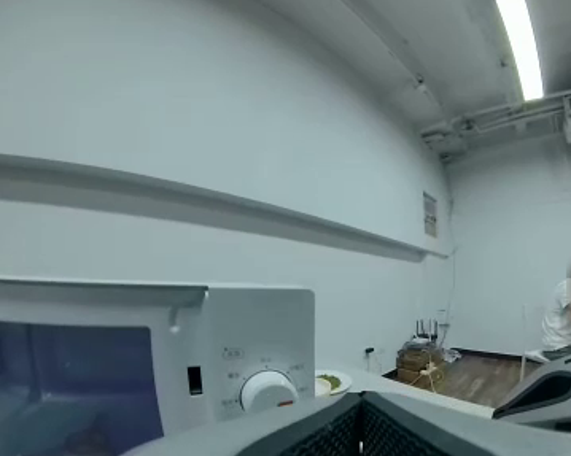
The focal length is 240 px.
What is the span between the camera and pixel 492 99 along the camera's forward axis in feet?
7.084

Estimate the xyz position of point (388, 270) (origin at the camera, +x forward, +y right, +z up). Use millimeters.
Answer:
(2238, 1026, -419)

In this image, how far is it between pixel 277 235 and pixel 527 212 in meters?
3.167

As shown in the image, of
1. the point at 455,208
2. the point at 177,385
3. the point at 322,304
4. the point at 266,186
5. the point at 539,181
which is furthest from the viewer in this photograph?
the point at 455,208

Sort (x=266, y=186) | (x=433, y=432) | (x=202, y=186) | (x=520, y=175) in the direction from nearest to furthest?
1. (x=433, y=432)
2. (x=202, y=186)
3. (x=266, y=186)
4. (x=520, y=175)

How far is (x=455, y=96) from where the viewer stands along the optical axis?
2.345 m

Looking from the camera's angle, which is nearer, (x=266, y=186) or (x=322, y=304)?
(x=266, y=186)

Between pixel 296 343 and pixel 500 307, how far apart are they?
3.502 metres

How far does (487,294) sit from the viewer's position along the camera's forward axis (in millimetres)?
2360

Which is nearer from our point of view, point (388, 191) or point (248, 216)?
point (248, 216)

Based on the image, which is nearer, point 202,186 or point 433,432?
point 433,432

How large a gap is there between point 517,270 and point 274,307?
3.512 meters

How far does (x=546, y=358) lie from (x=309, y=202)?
7.057 ft

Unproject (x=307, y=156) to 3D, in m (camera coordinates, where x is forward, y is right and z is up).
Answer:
(1.708, 0.141, 0.501)

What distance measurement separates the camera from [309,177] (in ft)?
5.534

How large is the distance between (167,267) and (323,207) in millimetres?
1042

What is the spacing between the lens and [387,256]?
2252mm

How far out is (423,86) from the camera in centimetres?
198.1

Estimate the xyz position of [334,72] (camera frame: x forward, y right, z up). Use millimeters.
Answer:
(2030, 354, 1410)

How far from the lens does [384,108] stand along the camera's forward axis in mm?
2420

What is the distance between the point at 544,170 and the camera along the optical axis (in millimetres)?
2007

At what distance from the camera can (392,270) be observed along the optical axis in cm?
226.7

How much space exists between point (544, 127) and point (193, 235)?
4259 mm
